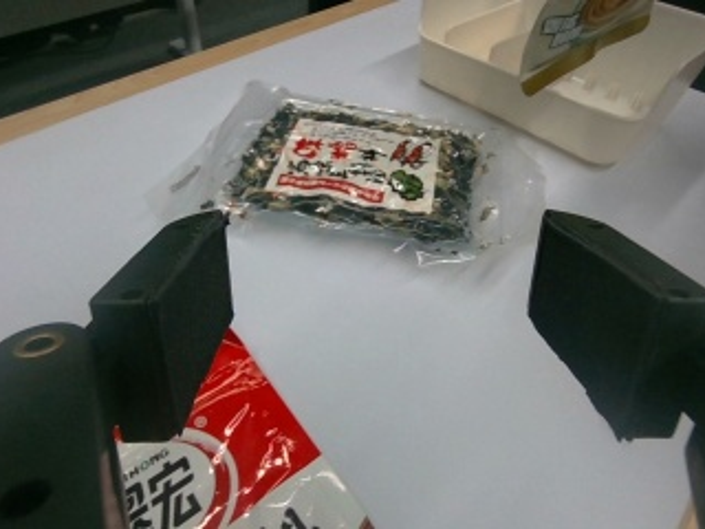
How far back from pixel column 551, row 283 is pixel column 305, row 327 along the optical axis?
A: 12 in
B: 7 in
B

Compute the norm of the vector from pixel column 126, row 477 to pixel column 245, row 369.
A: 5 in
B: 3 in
B

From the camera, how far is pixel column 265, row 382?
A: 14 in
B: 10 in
B

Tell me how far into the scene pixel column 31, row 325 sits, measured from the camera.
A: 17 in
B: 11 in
B

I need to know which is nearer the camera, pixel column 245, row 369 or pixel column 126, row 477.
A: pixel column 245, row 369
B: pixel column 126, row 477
B

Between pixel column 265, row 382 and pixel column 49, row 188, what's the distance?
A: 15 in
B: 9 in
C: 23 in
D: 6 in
B

